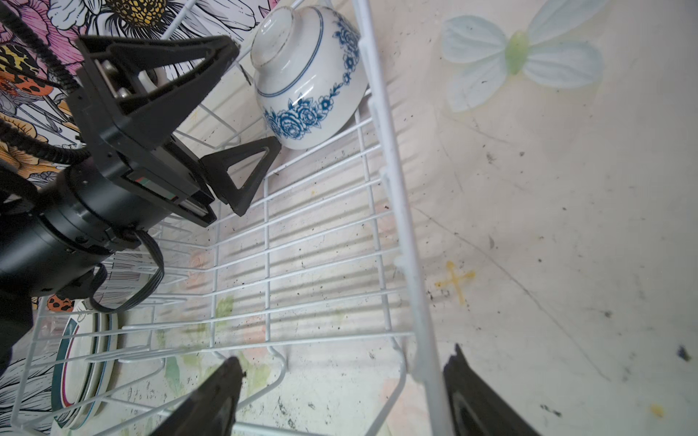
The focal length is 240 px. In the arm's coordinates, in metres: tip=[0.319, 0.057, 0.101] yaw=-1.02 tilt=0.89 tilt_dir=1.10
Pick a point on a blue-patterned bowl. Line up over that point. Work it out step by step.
Blue-patterned bowl: pixel (311, 82)
Going straight down, the gripper lands at: (412, 339)
Error right in the picture: about -0.043 m
Error up in the picture: about 0.173 m
Picture right, in the arm's axes = (cos(yaw), sin(yaw)) = (cos(-1.02), sin(-1.02)) = (0.523, -0.852)
Picture up, in the arm's axes = (-sin(yaw), cos(yaw)) = (0.852, 0.523)
Move = error right * picture right + error up * picture up = -0.043 * (0.523, -0.852) + 0.173 * (0.852, 0.523) = (0.125, 0.127) m
Target = tip + move = (0.319, 0.057) + (0.125, 0.127) = (0.444, 0.184) m
Length of the move = sqrt(0.125^2 + 0.127^2) = 0.178 m
Already lined up (within 0.02 m)? 0.178 >= 0.02, so no
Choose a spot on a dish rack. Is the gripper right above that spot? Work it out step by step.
Dish rack: pixel (328, 217)
Going straight down, the gripper lands at: (412, 339)
Error right in the picture: about -0.072 m
Error up in the picture: about 0.096 m
Picture right, in the arm's axes = (cos(yaw), sin(yaw)) = (cos(-1.02), sin(-1.02)) = (0.523, -0.852)
Picture up, in the arm's axes = (-sin(yaw), cos(yaw)) = (0.852, 0.523)
Move = error right * picture right + error up * picture up = -0.072 * (0.523, -0.852) + 0.096 * (0.852, 0.523) = (0.044, 0.112) m
Target = tip + move = (0.319, 0.057) + (0.044, 0.112) = (0.363, 0.169) m
Length of the move = sqrt(0.044^2 + 0.112^2) = 0.120 m
Lined up (within 0.02 m)? 0.120 >= 0.02, so no
